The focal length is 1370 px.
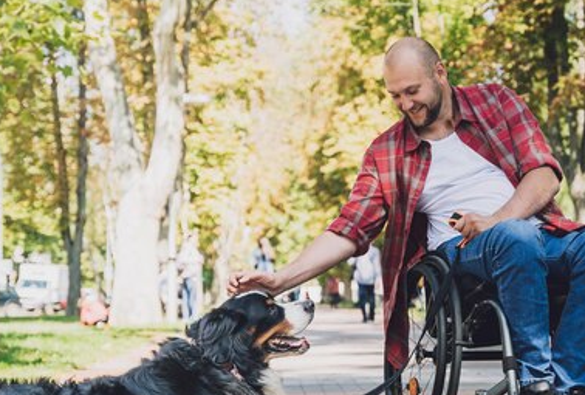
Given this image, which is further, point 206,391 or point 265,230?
point 265,230

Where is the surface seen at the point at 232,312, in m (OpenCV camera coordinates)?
(-0.28, 0.54, 6.42)

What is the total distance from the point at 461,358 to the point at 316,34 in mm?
43543

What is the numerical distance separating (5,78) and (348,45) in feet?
98.3

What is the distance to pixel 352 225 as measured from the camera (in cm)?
703

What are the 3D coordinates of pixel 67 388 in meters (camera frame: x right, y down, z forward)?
(-1.05, 0.89, 6.37)

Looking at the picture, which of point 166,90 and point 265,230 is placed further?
point 265,230

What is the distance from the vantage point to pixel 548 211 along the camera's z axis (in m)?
6.54

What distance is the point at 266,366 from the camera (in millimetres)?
6548

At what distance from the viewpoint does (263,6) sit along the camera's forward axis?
31.4 meters

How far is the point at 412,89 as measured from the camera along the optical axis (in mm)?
6680

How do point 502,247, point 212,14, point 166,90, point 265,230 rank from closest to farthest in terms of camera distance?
point 502,247 → point 166,90 → point 212,14 → point 265,230

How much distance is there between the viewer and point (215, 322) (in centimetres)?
644

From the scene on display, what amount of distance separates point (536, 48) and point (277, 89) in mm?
23895

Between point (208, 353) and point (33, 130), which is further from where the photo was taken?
point (33, 130)

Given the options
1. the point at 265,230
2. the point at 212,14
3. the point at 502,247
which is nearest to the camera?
the point at 502,247

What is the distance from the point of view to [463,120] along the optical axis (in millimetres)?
6889

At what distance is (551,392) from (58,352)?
12134mm

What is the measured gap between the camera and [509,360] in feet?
19.6

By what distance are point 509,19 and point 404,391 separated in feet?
68.2

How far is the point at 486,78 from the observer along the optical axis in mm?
27714

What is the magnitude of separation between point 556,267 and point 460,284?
0.52m

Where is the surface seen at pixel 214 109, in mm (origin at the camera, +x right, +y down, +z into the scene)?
(-2550, -2880, 44758)
